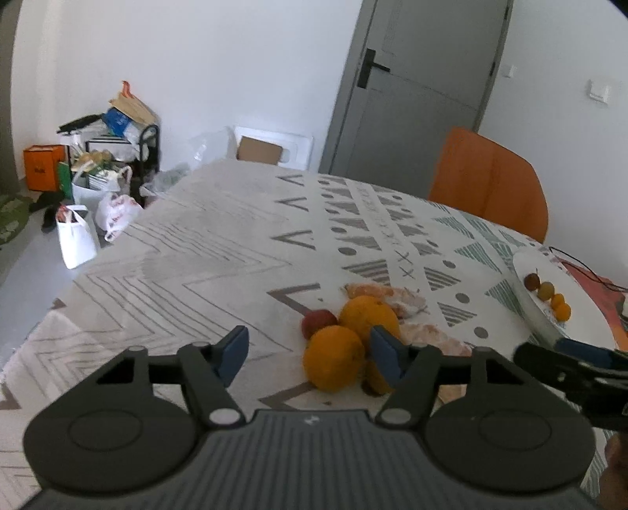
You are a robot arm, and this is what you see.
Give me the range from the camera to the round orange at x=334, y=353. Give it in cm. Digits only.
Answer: 16.2
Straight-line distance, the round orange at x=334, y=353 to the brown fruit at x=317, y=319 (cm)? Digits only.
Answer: 3.6
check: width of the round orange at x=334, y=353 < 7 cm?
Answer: yes
